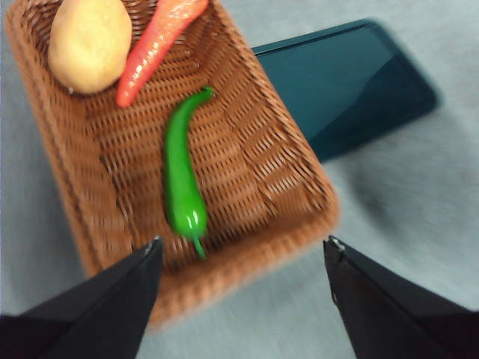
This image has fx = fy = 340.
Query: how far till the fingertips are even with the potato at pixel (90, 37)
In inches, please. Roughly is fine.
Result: About 7 in
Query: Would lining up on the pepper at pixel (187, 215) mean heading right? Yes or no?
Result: No
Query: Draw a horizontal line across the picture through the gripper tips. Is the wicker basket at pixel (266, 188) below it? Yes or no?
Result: No
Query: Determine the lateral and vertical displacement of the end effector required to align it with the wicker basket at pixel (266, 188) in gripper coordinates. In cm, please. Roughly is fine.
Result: 2 cm right, then 5 cm down
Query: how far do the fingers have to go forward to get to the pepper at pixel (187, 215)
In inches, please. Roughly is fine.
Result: About 5 in
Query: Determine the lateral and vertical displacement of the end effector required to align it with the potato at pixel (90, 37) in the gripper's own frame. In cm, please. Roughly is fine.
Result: 13 cm left, then 8 cm up
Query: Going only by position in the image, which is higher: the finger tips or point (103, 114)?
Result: Point (103, 114)
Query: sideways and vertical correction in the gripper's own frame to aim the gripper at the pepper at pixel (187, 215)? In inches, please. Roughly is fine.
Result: 2 in left, then 2 in down
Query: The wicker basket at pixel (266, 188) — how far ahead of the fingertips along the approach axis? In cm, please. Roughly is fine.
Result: About 18 cm
